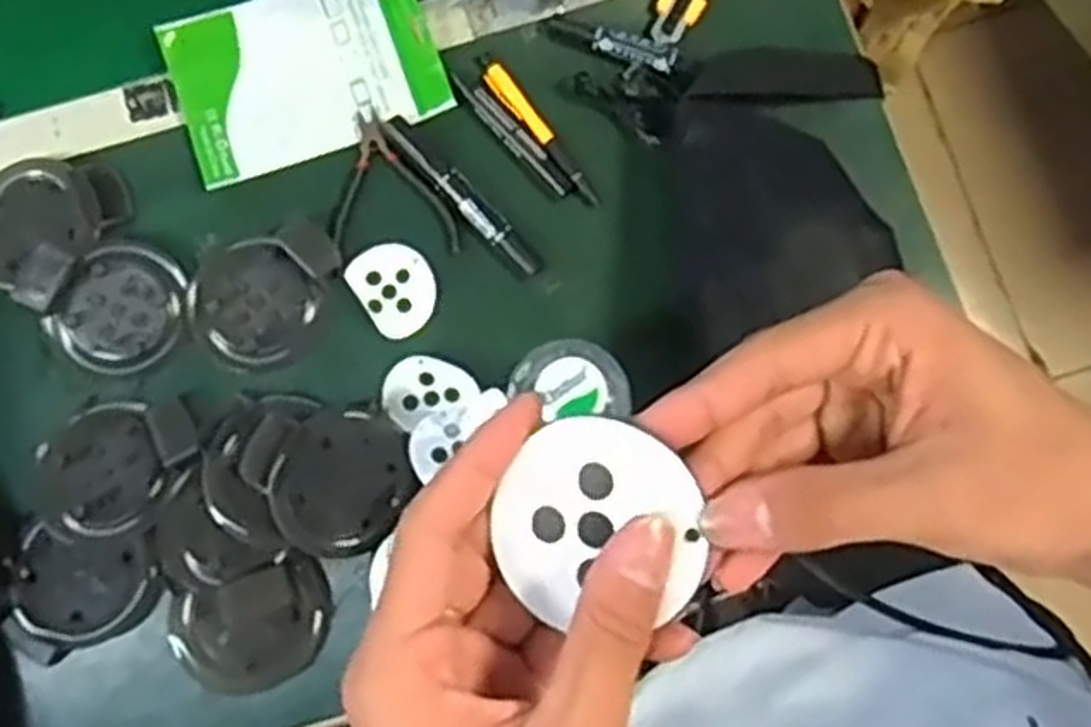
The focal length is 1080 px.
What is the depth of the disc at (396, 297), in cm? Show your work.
Edges: (367, 248), (421, 331)
Real size across the view ~ 6.4 cm
Size in pixels = sqrt((421 - 367)**2 + (331 - 248)**2) = 99 px
Depth = focal length * real size / size in pixels = 1080 * 6.4 / 99 = 69.8 cm
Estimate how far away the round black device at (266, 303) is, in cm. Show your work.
Edges: (266, 235), (266, 369)
Real size across the view ~ 8.7 cm
Size in pixels = 369 - 235 = 134 px
Depth = focal length * real size / size in pixels = 1080 * 8.7 / 134 = 70.1 cm
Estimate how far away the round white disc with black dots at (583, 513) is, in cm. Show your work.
Edges: (488, 539), (708, 539)
Real size across the view ~ 6.2 cm
Size in pixels = 708 - 488 = 220 px
Depth = focal length * real size / size in pixels = 1080 * 6.2 / 220 = 30.4 cm
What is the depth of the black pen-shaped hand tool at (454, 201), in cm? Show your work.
Edges: (378, 123), (540, 271)
Real size across the view ~ 14.6 cm
Size in pixels = sqrt((540 - 378)**2 + (271 - 123)**2) = 219 px
Depth = focal length * real size / size in pixels = 1080 * 14.6 / 219 = 72.0 cm
